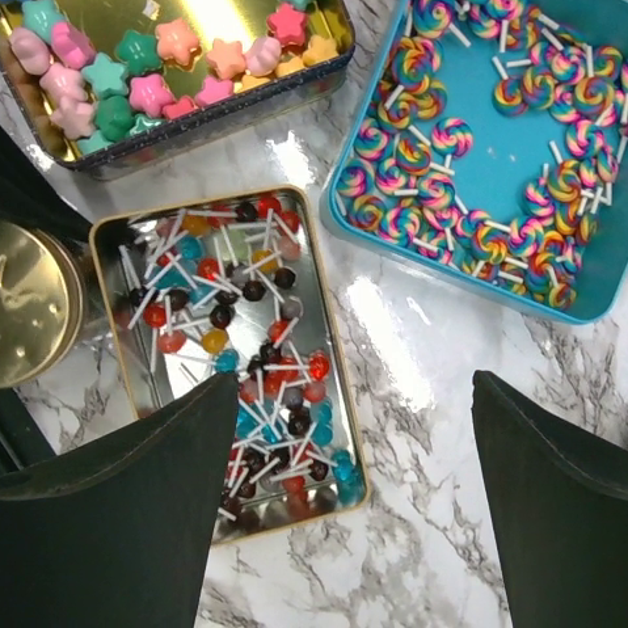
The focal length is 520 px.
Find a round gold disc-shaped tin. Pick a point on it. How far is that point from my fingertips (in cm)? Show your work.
Where the fingertips would meet: at (353, 384), depth ~ 14.9 cm
Round gold disc-shaped tin: at (17, 287), depth ~ 23.0 cm
Forward = object depth - fingertip depth = 23.0 - 14.9 = 8.1 cm
Right of the fingertips ~ -15.5 cm
Down from the fingertips ~ -3.2 cm
Distance = sqrt(forward**2 + right**2 + down**2) = sqrt(8.1**2 + (-15.5)**2 + (-3.2)**2) = 17.8 cm
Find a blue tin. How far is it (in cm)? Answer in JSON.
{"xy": [509, 152], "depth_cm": 34.3}
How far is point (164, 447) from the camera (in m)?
0.10
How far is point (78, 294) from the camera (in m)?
0.24
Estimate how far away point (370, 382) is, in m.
0.35
